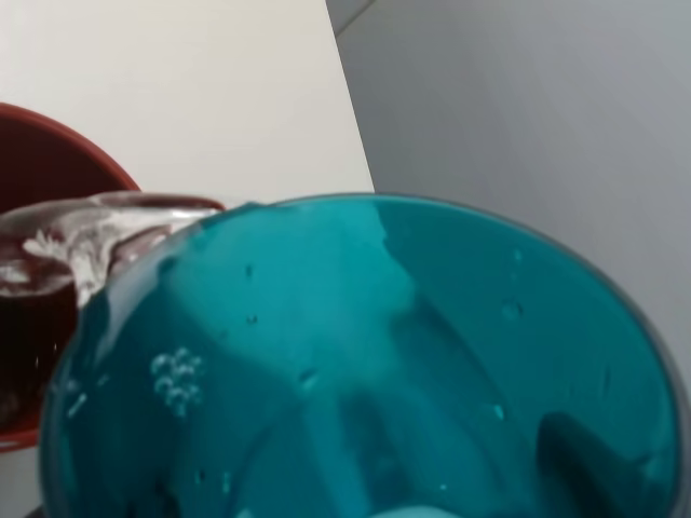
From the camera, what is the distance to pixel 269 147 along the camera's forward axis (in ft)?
1.012

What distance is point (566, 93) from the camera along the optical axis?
1.269ft

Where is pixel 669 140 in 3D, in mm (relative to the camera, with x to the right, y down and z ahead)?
(169, -63, 348)

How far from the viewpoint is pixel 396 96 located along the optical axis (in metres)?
0.475

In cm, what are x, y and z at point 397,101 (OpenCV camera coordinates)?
(3.6, -11.4, 47.5)

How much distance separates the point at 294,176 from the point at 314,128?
0.033 metres

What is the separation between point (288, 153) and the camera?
0.315 metres

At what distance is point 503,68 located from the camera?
1.361ft

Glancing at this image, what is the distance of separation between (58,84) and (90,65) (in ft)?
0.056

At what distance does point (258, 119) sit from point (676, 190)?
8.61 inches

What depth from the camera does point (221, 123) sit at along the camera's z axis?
295 mm

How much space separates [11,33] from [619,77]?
0.299 metres

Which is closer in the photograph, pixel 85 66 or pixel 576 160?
pixel 85 66

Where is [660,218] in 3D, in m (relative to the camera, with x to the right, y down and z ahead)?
(0.166, -0.022, 0.353)

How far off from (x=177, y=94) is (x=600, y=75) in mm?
234

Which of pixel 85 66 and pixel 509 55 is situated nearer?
pixel 85 66

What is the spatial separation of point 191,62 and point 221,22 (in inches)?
1.28

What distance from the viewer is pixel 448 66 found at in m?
0.443

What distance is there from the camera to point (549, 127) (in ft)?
1.298

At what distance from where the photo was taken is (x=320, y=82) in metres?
0.343

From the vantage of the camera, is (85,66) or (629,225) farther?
(629,225)
